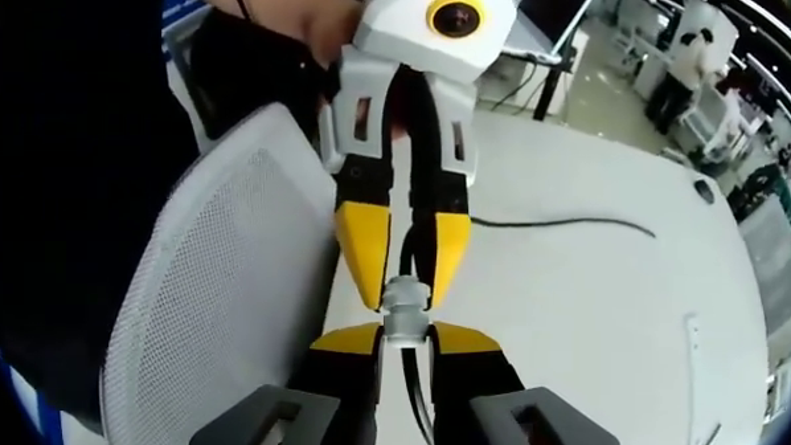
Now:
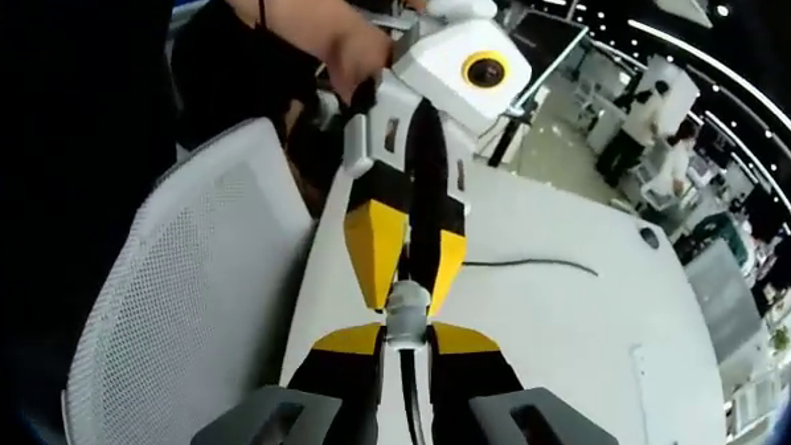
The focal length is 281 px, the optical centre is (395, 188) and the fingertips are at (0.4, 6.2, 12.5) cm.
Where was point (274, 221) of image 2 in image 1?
[303, 203]
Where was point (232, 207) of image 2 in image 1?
[255, 196]
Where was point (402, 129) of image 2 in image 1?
[376, 107]
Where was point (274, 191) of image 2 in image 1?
[299, 173]
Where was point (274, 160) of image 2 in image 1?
[293, 142]
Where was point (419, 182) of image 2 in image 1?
[418, 152]
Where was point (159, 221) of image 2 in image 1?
[180, 223]
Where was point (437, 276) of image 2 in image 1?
[436, 267]
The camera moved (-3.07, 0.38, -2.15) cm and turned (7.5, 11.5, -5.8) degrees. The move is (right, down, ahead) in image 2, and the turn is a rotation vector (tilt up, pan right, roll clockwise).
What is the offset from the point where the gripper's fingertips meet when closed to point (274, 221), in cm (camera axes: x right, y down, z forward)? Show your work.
In image 1: (303, 203)
Lens distortion: too large to triangulate
Depth: about 32.1 cm
Right of the camera: about -14.9 cm
Down from the camera: about 4.1 cm
Offset = (right, down, depth) - fingertips = (-14.9, 4.1, 32.1) - (0.4, 6.2, 12.5) = (-15.3, -2.1, 19.6) cm
Would the fingertips close on that exact spot? no
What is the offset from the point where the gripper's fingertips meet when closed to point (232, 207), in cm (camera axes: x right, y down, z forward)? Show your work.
In image 1: (255, 196)
Lens distortion: too large to triangulate
Depth: about 25.5 cm
Right of the camera: about -16.9 cm
Down from the camera: about 1.9 cm
Offset = (right, down, depth) - fingertips = (-16.9, 1.9, 25.5) - (0.4, 6.2, 12.5) = (-17.3, -4.3, 13.0) cm
Would the fingertips close on that exact spot? no
